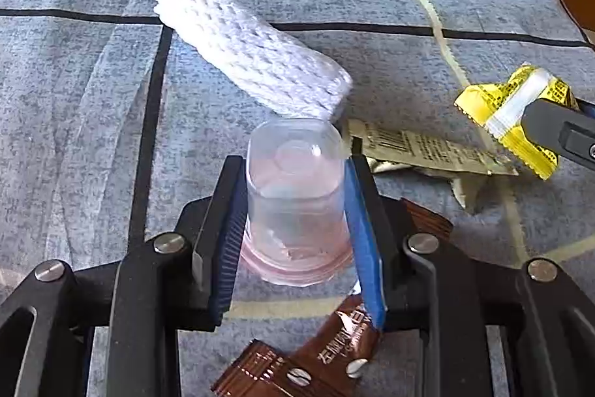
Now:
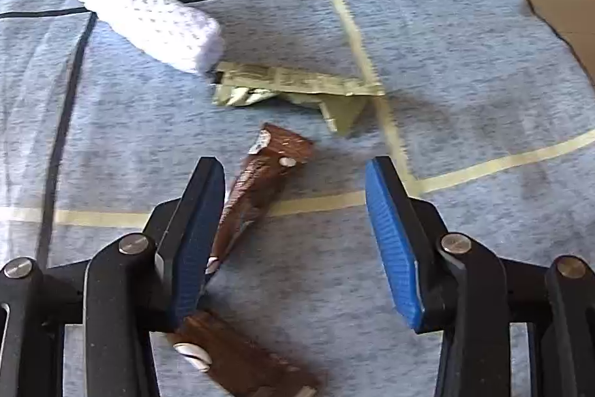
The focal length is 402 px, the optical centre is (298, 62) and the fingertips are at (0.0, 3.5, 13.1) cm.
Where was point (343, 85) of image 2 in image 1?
[479, 160]
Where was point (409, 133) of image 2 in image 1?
[526, 209]
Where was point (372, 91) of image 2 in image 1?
[507, 169]
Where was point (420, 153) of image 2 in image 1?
[535, 230]
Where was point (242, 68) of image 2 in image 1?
[376, 132]
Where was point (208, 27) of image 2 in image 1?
[341, 81]
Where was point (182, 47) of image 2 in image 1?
[309, 102]
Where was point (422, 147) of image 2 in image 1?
[536, 223]
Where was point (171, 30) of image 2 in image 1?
[292, 77]
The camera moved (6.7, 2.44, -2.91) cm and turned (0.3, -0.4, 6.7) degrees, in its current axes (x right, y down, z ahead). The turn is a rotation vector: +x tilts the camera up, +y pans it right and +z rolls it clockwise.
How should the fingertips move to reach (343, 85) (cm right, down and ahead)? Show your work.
In image 1: (479, 160)
Lens distortion: too large to triangulate
Depth ≈ 19.5 cm
Right of the camera = (x − centre x) × depth ÷ focal length = (343 − 298) × 19.5 ÷ 402 = 2.2 cm
Down from the camera = (y − centre y) × depth ÷ focal length = (85 − 62) × 19.5 ÷ 402 = 1.1 cm
From the fingertips = (right, down, depth) − fingertips = (2.2, 1.1, 19.5) − (0.0, 3.5, 13.1) = (2.2, -2.4, 6.4) cm
Between the fingers? no
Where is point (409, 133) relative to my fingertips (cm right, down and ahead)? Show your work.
In image 1: (526, 209)
Lens distortion: too large to triangulate
Depth ≈ 19.5 cm
Right of the camera ≈ 5.6 cm
Down from the camera ≈ 3.6 cm
From the fingertips = (right, down, depth) − fingertips = (5.6, 3.6, 19.5) − (0.0, 3.5, 13.1) = (5.6, 0.1, 6.4) cm
Between the fingers? no
